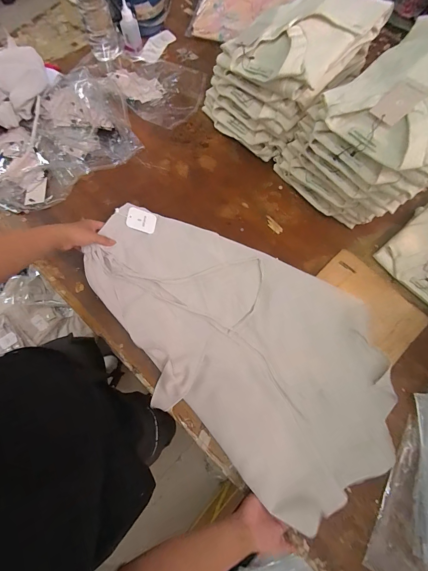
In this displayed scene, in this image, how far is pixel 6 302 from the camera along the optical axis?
1.16 meters

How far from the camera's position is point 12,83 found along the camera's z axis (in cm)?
70.2

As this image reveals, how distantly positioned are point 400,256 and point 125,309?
650 millimetres

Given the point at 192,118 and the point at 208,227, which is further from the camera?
the point at 192,118

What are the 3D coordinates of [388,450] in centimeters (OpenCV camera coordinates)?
(34.2, 32.5, 55.9)

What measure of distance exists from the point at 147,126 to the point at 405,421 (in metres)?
0.92

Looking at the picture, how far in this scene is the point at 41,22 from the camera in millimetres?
833

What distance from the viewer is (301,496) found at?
0.51 m

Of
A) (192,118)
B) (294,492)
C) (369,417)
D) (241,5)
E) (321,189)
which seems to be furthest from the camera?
(241,5)

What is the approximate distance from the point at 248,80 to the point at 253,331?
0.56 m

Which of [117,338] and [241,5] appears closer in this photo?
[117,338]

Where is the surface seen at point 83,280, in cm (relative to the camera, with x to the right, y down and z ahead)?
(-30.5, -1.1, 63.7)

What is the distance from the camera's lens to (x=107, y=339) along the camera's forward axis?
61.1cm

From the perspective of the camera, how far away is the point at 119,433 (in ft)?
1.49

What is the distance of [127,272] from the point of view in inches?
25.25

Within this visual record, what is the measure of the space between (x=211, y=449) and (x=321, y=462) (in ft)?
0.72

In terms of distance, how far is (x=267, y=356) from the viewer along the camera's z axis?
1.933 feet

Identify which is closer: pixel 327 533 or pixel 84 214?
pixel 327 533

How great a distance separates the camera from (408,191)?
1.691 feet

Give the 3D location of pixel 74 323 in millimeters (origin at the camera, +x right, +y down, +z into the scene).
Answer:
(-630, 171, 1221)

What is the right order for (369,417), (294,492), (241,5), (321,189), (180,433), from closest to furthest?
(294,492) → (369,417) → (321,189) → (241,5) → (180,433)

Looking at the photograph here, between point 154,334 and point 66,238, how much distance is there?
0.27 m

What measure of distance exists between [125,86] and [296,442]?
0.97 m
